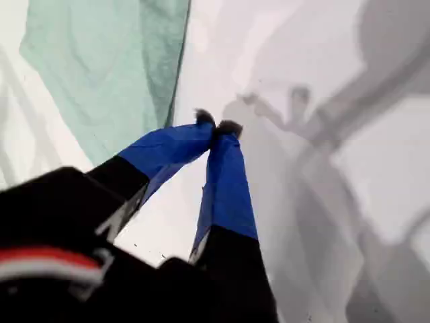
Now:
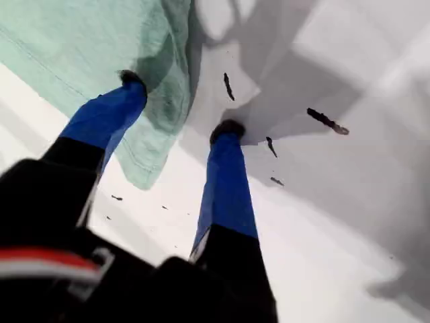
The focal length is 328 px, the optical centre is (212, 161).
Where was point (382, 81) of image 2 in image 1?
[260, 139]
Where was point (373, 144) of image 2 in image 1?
[257, 181]
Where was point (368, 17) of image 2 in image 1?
[253, 101]
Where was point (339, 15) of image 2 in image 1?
[241, 98]
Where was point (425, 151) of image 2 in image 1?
[282, 189]
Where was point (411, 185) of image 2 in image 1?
[276, 214]
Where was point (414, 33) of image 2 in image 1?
[273, 113]
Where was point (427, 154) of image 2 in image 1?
[283, 191]
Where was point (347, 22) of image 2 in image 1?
[244, 102]
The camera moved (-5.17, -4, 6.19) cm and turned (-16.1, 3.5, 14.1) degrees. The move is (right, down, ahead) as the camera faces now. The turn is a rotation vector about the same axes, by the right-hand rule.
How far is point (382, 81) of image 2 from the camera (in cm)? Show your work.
Same point in image 1: (260, 139)
Lens distortion: small
Without the rotation = (260, 139) rotated by (16.1, -3.5, -14.1) degrees = (223, 34)
Disparity in x = 223 − 382 = -159 px
Pixels from centre = 223 − 212 = 11 px
Depth = (focal length × move right − pixels from centre × move ahead) / disparity = (328 × (-5.17) − 11 × 6.19) / (-159) = (-1695.76 − 68.09) / (-159) = -1763.85 / (-159) = 11.1 cm
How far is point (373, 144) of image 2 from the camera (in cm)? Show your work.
Same point in image 1: (257, 181)
Lens distortion: small
Without the rotation = (257, 181) rotated by (16.1, -3.5, -14.1) degrees = (230, 79)
Disparity in x = 230 − 373 = -143 px
Pixels from centre = 230 − 212 = 18 px
Depth = (focal length × move right − pixels from centre × move ahead) / disparity = (328 × (-5.17) − 18 × 6.19) / (-143) = (-1695.76 − 111.42) / (-143) = -1807.18 / (-143) = 12.6 cm
